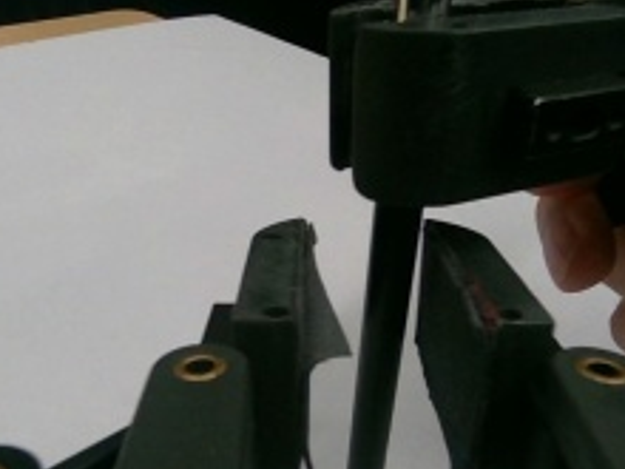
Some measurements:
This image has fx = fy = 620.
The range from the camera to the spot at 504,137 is 3.4 in.
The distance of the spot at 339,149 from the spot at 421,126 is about 0.8 in.
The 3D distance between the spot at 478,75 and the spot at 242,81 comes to 15.3 in.
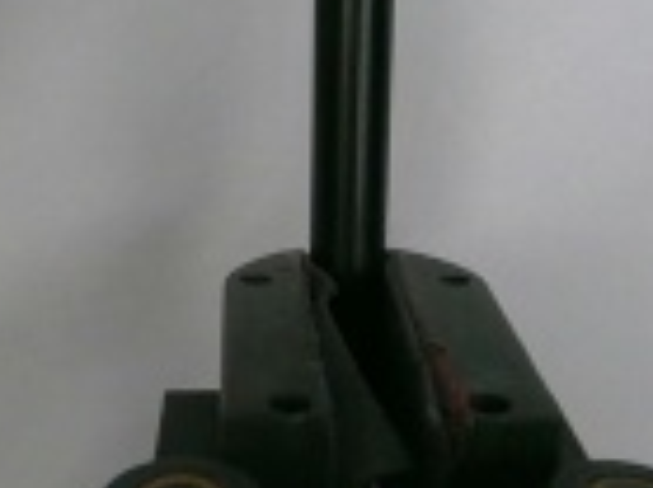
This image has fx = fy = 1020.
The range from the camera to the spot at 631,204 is 5.4 in.
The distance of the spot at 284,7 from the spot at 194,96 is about 0.6 in.
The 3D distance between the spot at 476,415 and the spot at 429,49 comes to 2.6 in.
